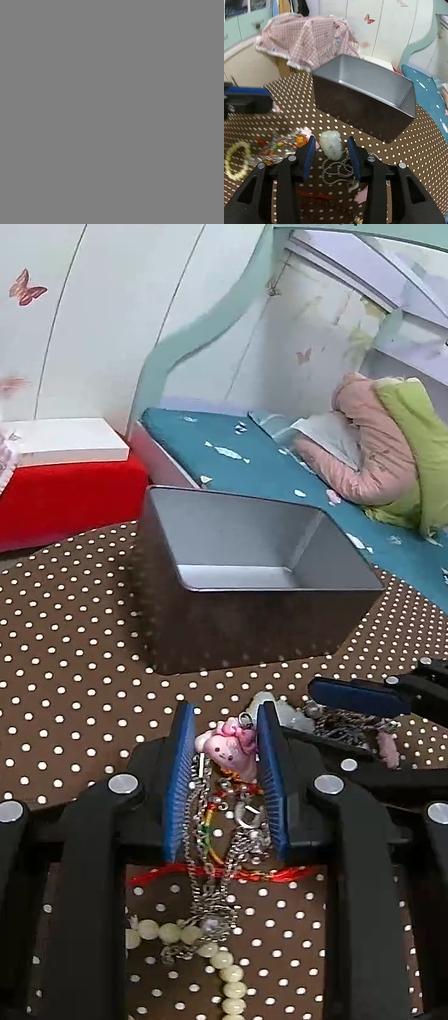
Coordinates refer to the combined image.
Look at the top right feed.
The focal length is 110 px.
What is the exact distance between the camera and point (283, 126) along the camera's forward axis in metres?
0.15

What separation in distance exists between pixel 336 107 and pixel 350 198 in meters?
0.13

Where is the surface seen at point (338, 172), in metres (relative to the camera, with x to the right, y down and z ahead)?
(0.004, 0.076, 0.118)

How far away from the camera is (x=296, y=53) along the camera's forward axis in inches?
22.06

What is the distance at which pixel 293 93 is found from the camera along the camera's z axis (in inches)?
8.09

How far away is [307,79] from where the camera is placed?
0.23 m

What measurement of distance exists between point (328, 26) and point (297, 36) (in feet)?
0.91

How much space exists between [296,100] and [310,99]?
1.04 inches

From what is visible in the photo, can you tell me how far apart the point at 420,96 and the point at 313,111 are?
3.040 ft

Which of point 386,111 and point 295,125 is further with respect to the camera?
point 295,125

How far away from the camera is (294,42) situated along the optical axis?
23.56 inches

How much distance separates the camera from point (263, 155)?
0.12 m

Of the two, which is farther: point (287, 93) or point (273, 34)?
point (273, 34)

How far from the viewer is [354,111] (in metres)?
0.14

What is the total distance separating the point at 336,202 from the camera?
9.3 cm

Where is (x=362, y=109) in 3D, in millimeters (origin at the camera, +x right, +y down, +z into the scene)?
(32, -3, 127)

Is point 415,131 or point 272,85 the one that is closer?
point 415,131

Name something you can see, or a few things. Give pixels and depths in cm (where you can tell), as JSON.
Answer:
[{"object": "red cord", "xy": [314, 194]}, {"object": "brown dotted round table", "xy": [417, 146], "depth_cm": 14.2}, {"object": "silver chain", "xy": [338, 170]}, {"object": "pink charm", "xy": [361, 195], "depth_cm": 9.4}, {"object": "bead bracelet", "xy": [237, 160]}, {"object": "pale green jade pendant", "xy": [332, 146], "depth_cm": 11.8}]
